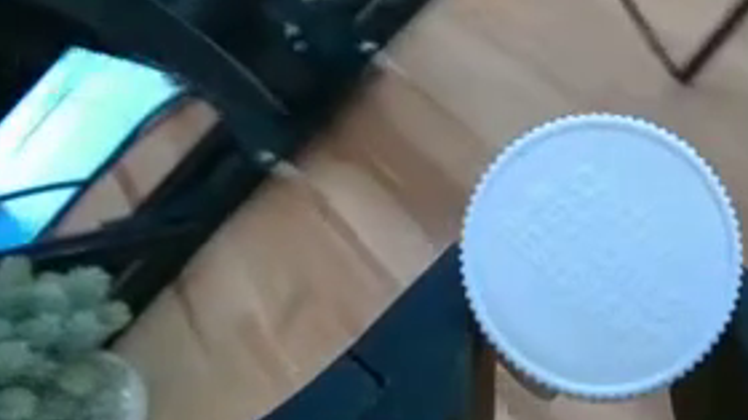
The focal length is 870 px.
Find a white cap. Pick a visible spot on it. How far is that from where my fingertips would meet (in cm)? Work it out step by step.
Where the fingertips would meet: at (587, 274), depth ~ 10.9 cm
White cap: at (602, 234), depth ~ 7.9 cm
Ahead = object depth - fingertip depth = 7.9 - 10.9 = -3.0 cm
Right of the fingertips ~ -0.2 cm
Down from the fingertips ~ -0.9 cm
Total distance = sqrt(ahead**2 + right**2 + down**2) = sqrt((-3.0)**2 + (-0.2)**2 + (-0.9)**2) = 3.1 cm
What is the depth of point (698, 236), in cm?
7.8
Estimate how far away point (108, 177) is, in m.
0.750
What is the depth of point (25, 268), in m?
0.537
